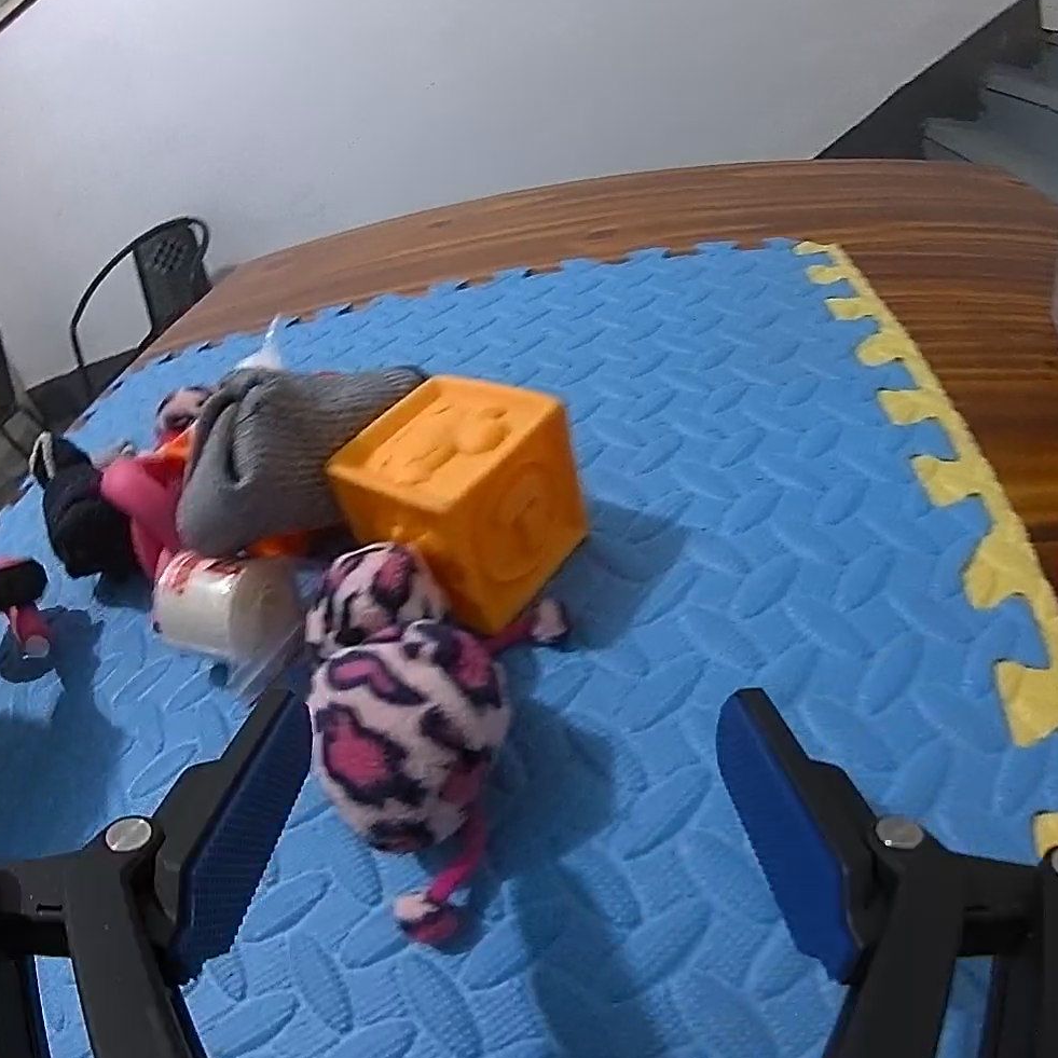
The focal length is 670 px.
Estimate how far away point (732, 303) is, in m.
0.328
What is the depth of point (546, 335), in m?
0.345
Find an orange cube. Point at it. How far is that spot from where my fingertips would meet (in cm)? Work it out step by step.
Where the fingertips would meet: pixel (514, 706), depth: about 12.9 cm
Orange cube: pixel (467, 495), depth: about 17.1 cm
Forward = object depth - fingertip depth = 17.1 - 12.9 = 4.2 cm
Right of the fingertips: about -1.2 cm
Down from the fingertips: about -4.4 cm
Total distance = sqrt(forward^2 + right^2 + down^2) = sqrt(4.2^2 + (-1.2)^2 + (-4.4)^2) = 6.2 cm
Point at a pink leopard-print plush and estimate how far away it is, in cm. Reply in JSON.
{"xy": [408, 727], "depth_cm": 13.2}
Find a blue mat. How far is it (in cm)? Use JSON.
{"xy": [688, 544], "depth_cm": 21.0}
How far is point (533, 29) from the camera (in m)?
1.431
